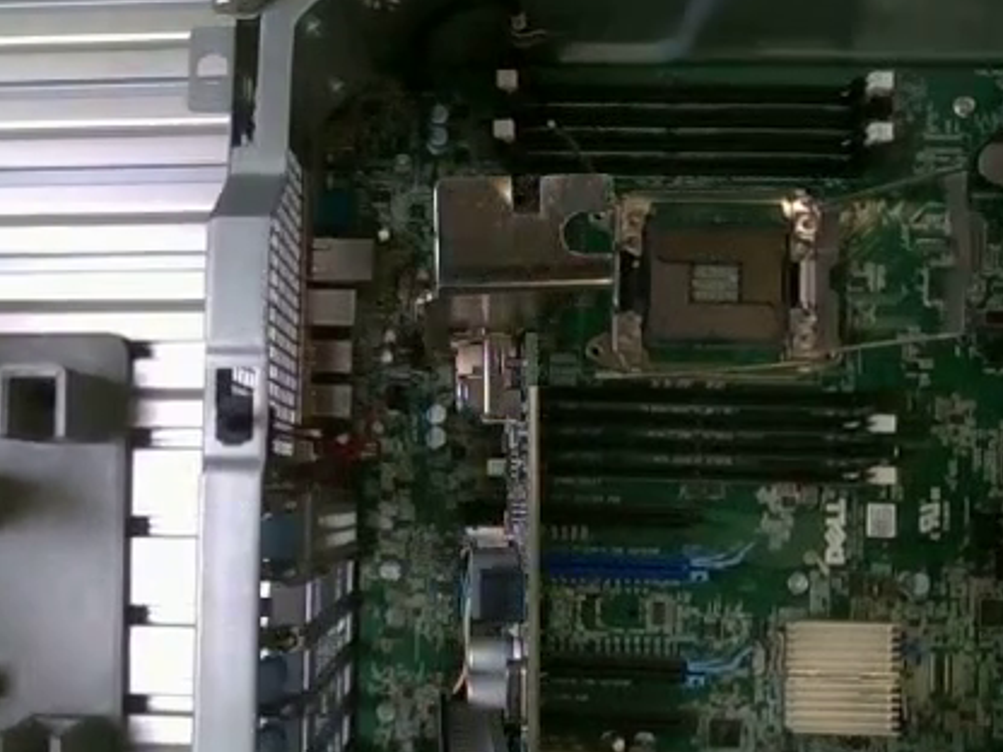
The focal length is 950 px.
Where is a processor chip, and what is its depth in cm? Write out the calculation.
Pixel: (717, 280)
Endpoints: (649, 281), (786, 289)
Size in the image = sqrt((786 - 649)^2 + (289 - 281)^2) = 137 px
Real size ≈ 5.5 cm
Distance = focal length * real size / size in the image = 950 * 5.5 / 137 = 38.1 cm
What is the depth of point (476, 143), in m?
0.392
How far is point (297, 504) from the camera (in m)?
0.279
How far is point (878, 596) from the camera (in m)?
0.378
